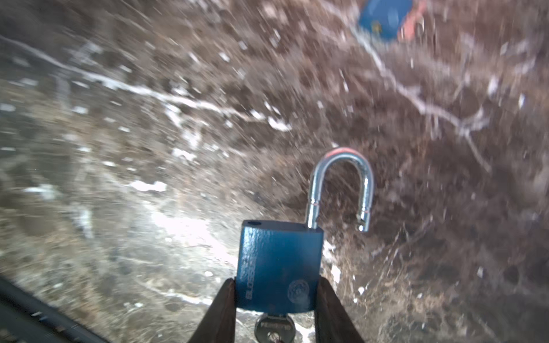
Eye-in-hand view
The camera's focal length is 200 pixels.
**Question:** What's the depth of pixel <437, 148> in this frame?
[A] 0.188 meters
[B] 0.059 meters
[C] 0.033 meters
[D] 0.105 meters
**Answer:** A

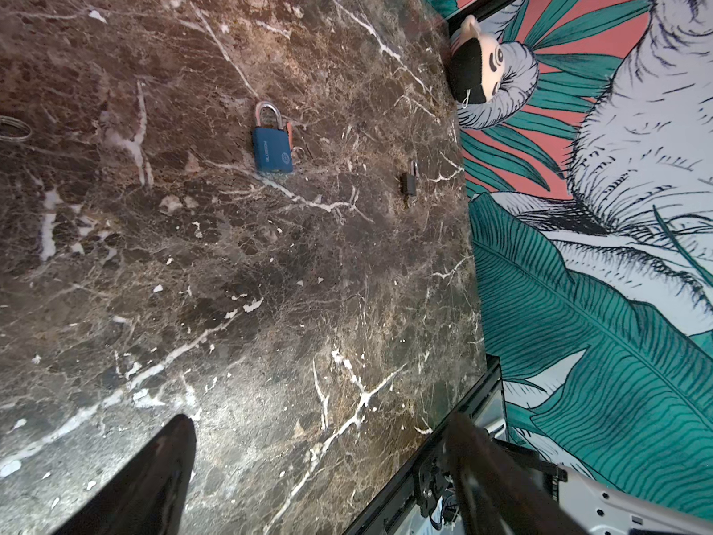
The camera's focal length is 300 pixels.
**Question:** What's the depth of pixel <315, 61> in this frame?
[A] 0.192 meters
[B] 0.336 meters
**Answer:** B

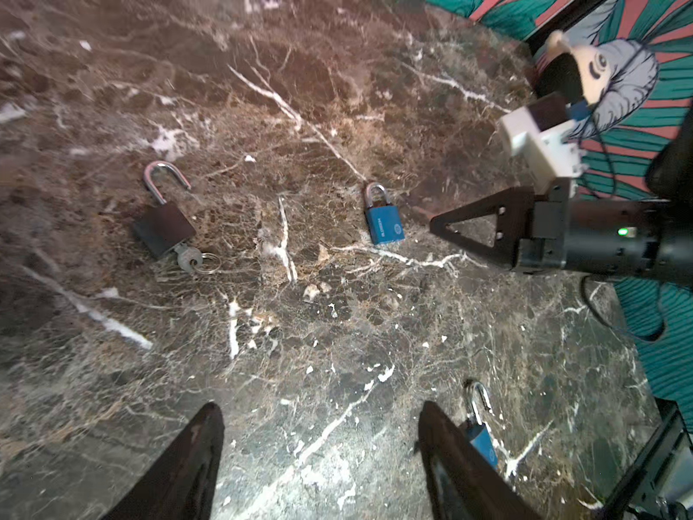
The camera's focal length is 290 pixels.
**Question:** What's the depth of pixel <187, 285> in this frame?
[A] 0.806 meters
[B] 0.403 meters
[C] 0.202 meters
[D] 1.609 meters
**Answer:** C

